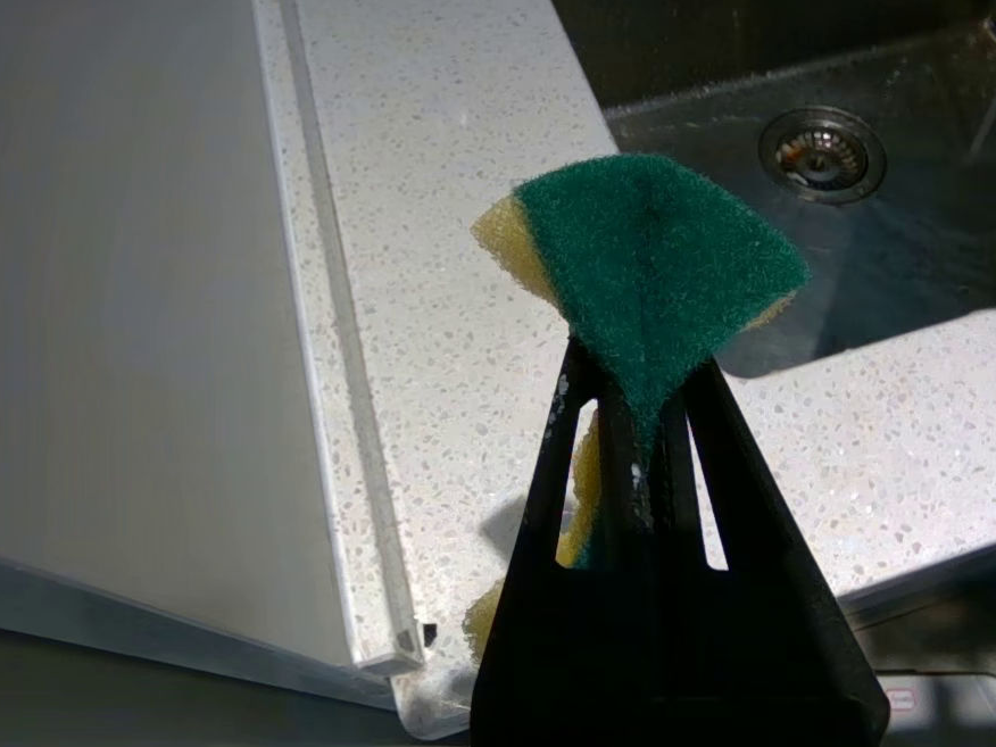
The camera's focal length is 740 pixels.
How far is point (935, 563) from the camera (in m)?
0.289
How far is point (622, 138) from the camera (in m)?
0.706
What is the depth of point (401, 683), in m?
0.282
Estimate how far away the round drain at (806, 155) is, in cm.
69.2
